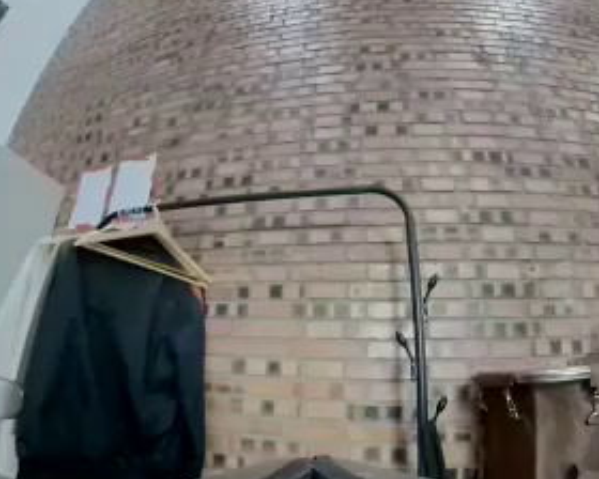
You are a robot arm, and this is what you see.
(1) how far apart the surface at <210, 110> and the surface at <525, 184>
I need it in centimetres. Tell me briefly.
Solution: Best guess: 131 cm.
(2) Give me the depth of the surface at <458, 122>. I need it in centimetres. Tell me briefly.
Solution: 115 cm, roughly.
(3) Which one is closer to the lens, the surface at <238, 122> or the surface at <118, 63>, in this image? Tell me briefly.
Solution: That would be the surface at <238, 122>.
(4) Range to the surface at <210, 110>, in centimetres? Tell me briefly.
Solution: 142 cm, roughly.
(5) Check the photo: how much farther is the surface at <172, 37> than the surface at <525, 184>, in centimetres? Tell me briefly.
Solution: Roughly 78 cm.
